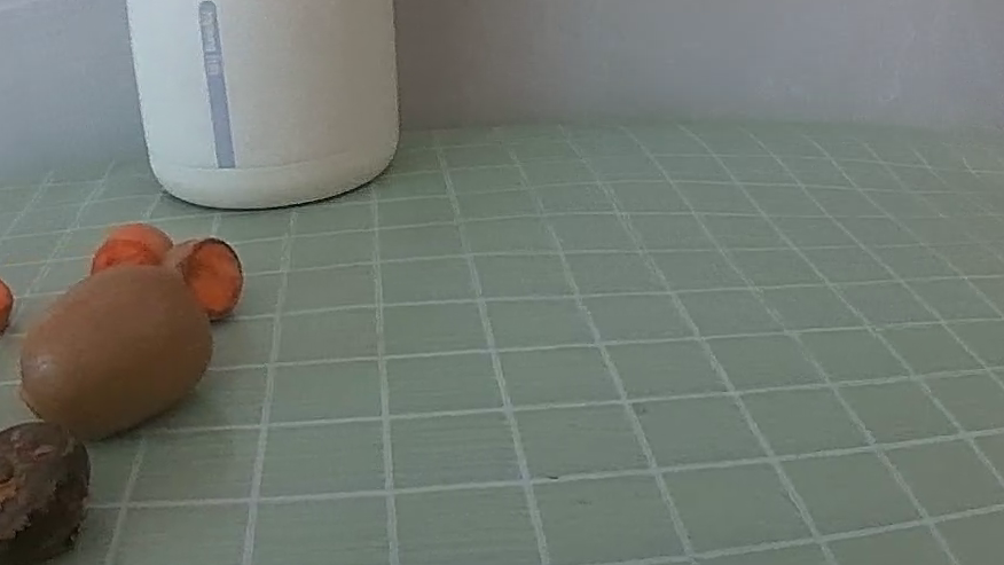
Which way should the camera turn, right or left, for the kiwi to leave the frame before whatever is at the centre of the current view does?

Right

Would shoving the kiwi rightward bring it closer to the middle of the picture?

Yes

